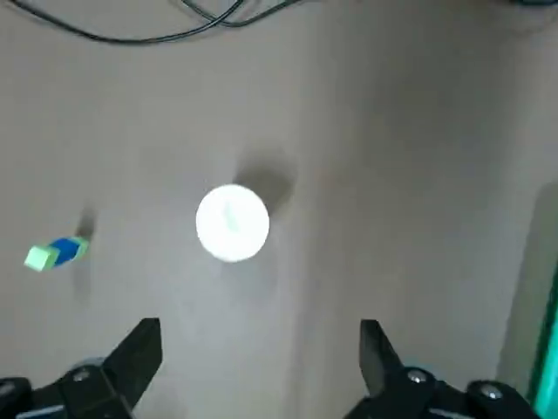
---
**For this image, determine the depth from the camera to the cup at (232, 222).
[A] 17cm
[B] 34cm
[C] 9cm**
[B]

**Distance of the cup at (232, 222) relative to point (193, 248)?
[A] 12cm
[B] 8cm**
[A]

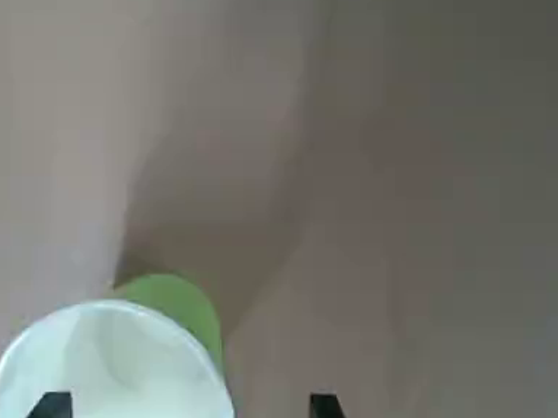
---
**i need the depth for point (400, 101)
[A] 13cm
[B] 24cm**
[B]

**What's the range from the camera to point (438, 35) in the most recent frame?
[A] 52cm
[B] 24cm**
[B]

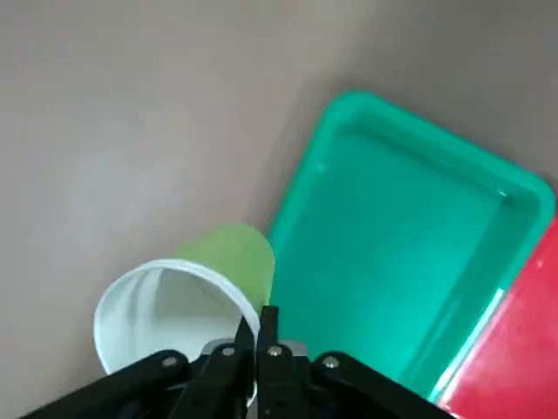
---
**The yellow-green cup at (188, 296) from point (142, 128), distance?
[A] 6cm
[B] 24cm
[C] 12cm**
[B]

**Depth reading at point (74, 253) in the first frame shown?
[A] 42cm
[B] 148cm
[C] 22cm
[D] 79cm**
[A]

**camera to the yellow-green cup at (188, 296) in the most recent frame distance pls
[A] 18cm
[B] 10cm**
[A]

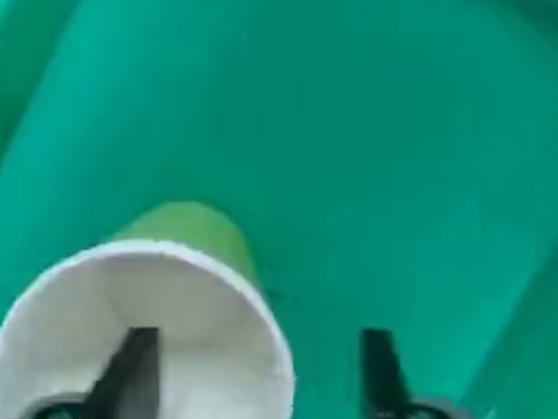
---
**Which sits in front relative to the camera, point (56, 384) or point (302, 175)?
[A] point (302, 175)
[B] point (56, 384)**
[B]

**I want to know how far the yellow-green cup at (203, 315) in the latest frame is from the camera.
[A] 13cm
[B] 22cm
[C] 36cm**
[B]

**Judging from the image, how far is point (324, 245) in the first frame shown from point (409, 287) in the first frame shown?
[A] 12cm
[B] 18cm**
[A]

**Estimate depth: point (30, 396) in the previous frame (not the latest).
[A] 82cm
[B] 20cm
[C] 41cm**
[C]

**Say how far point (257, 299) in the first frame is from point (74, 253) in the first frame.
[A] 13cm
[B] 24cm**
[B]

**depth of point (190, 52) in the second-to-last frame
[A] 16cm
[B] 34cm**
[B]

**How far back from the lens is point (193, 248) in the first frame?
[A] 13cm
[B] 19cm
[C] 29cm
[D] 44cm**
[D]

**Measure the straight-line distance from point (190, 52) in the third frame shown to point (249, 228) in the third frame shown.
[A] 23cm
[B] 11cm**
[A]

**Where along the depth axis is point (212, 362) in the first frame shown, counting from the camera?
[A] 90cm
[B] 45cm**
[B]

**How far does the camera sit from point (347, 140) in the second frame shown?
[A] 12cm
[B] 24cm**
[B]

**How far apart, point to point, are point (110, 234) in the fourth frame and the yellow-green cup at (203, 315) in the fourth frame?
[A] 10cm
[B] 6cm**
[B]

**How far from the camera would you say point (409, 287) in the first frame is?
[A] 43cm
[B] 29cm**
[A]

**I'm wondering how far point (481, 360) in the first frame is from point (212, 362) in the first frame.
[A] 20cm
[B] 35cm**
[B]

